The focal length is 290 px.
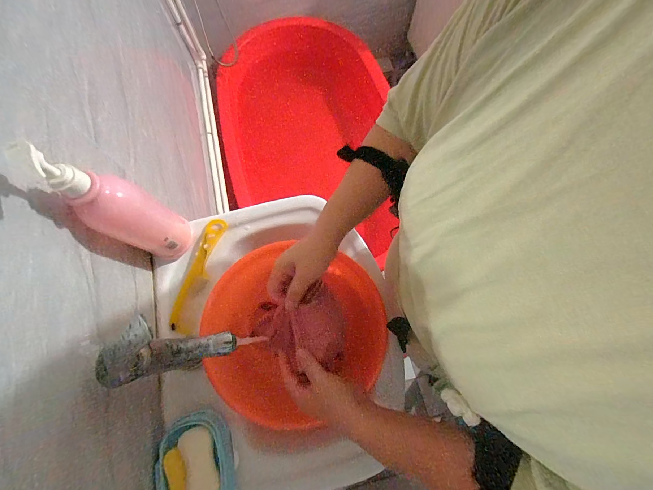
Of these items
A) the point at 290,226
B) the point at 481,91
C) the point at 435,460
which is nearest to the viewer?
the point at 481,91

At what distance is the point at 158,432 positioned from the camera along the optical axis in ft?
1.321

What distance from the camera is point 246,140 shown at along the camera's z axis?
1507 millimetres

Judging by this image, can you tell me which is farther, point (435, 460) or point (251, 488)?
point (251, 488)

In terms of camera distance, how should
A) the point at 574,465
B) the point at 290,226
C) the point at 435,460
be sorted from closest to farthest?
1. the point at 574,465
2. the point at 435,460
3. the point at 290,226

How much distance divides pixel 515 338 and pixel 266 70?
1.601 m

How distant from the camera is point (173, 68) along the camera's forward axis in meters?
1.069

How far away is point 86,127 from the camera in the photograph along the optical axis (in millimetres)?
432

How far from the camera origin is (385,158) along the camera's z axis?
0.384m

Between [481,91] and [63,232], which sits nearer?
[481,91]

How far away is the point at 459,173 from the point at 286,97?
1555 mm

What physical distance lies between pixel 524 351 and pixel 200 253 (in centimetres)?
49.1

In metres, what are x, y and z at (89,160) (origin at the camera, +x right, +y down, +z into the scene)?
(-0.351, -0.125, 0.425)

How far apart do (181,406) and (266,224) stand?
1.053ft

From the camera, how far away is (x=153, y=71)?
96.3 cm

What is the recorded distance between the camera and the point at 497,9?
205 mm

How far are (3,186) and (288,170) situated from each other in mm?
1431

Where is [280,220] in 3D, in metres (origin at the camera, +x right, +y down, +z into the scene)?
(-0.089, -0.046, 0.550)

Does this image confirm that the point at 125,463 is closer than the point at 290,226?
Yes

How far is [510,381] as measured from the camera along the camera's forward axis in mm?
196

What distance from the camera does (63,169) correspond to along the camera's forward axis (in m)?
0.302

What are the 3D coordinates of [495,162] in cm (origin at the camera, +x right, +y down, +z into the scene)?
(11.9, -5.8, 20.2)

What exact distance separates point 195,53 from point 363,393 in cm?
147.3
